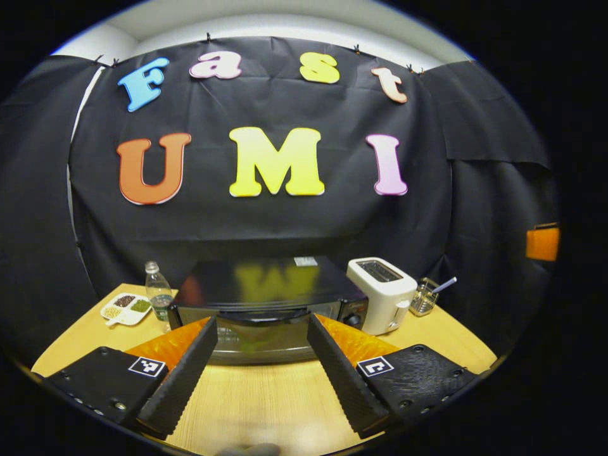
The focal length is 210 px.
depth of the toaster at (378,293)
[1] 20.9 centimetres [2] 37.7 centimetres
2

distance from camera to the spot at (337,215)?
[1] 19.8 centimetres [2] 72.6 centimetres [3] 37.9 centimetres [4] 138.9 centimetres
2

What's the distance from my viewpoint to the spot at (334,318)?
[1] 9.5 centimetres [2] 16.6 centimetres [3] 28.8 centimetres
3

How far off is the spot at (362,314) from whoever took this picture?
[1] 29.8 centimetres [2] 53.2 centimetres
1

